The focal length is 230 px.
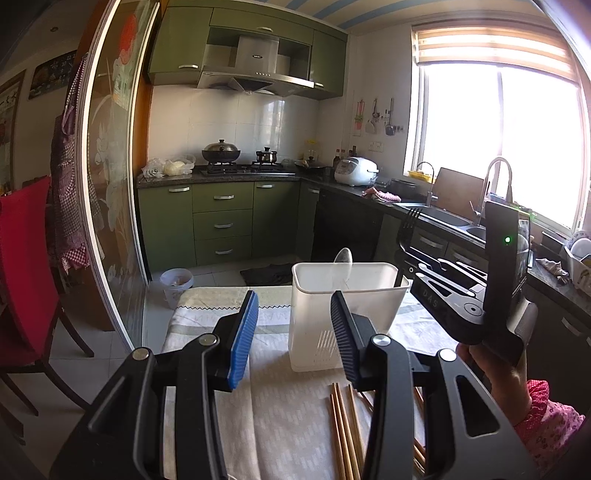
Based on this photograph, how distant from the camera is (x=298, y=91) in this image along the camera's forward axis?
1.785m

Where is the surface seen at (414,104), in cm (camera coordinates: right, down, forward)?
(94.8, -108.2, 135.9)

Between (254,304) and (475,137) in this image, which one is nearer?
(254,304)

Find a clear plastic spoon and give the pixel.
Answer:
[342, 262]

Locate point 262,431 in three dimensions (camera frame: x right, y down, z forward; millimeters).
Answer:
(-38, 232, 206)

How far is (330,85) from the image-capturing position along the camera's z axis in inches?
69.11

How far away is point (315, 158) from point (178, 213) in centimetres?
140.1

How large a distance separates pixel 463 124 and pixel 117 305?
227.4 cm

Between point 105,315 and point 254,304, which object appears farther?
point 105,315

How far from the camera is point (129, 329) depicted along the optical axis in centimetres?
81.1

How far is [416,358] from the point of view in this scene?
2.72 inches

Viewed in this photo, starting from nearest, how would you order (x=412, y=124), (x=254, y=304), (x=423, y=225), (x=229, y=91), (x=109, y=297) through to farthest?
(x=254, y=304) → (x=109, y=297) → (x=423, y=225) → (x=412, y=124) → (x=229, y=91)

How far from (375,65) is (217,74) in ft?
4.525

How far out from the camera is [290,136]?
2.206m

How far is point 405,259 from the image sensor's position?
0.757ft

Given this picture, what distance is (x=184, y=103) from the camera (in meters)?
1.600

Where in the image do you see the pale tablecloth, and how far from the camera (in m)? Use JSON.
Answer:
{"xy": [281, 417], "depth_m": 0.228}

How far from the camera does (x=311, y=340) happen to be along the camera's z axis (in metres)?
0.268

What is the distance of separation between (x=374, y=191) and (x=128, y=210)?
146.3cm
